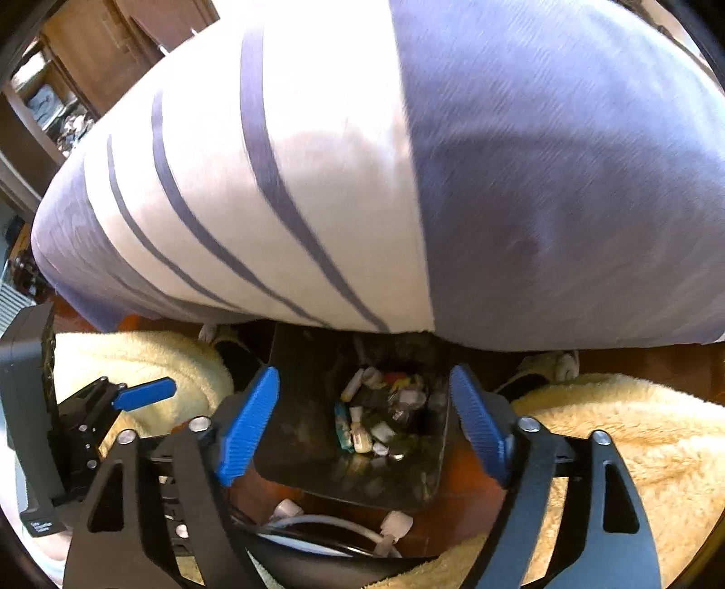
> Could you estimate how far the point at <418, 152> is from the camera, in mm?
69 millimeters
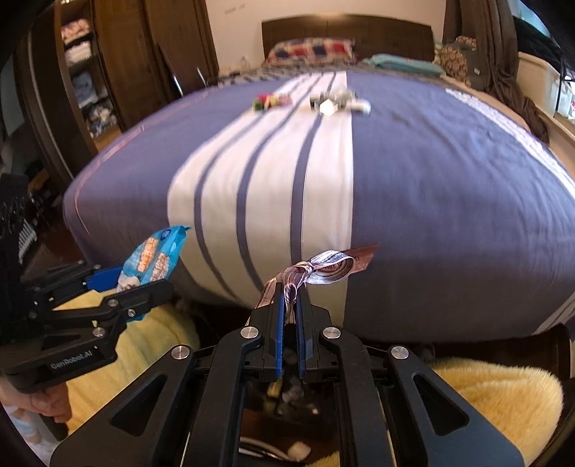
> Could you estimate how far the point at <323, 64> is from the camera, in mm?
1181 millimeters
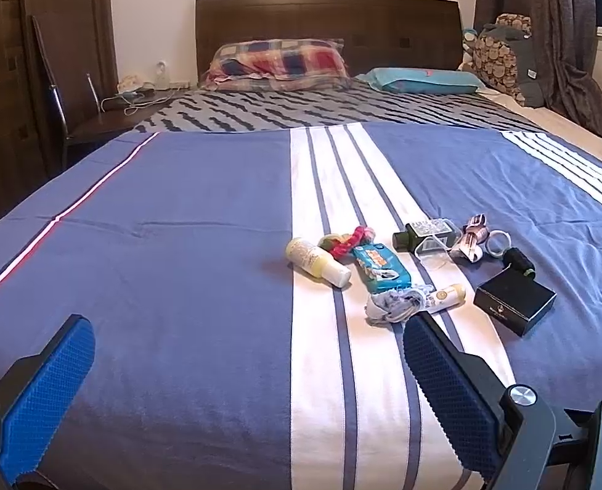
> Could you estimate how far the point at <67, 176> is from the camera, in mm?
710 millimeters
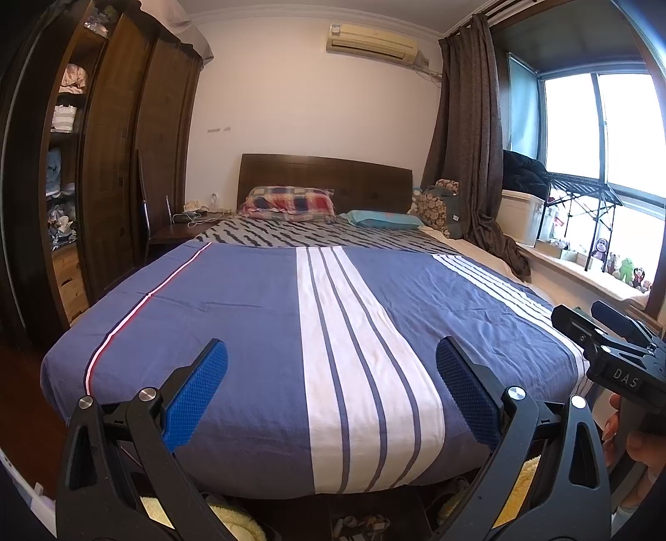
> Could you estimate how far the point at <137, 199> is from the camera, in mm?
1258 millimeters
